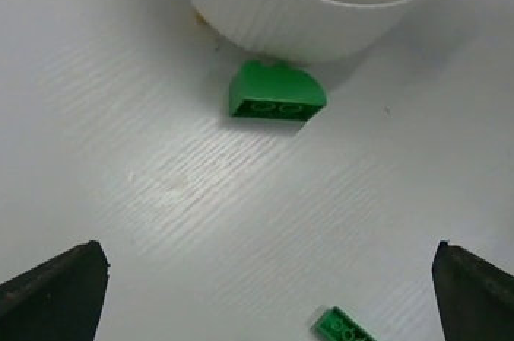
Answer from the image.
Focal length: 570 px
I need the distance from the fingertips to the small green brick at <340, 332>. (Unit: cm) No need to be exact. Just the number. 18
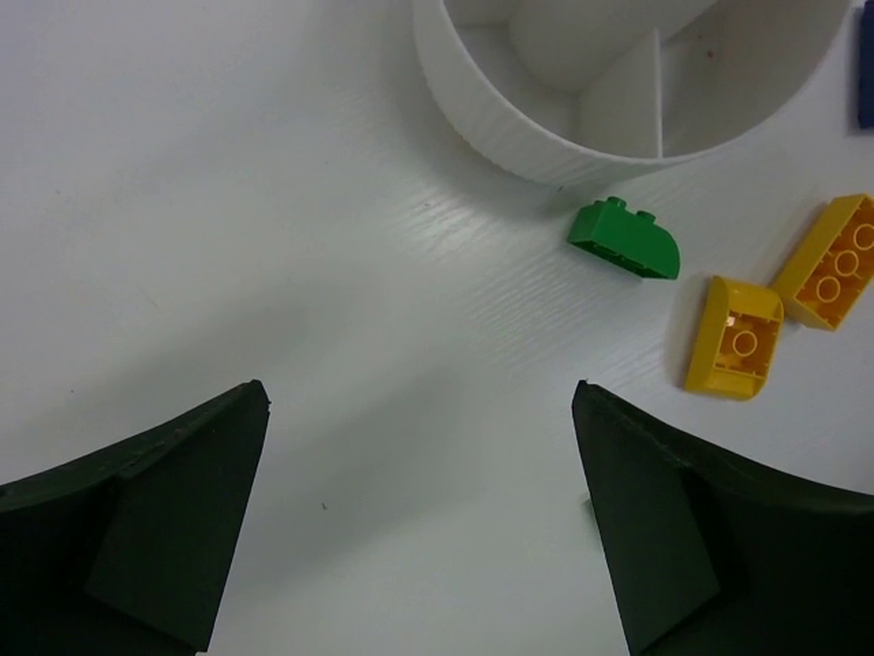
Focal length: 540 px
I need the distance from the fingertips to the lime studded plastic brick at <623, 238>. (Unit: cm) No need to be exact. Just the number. 14
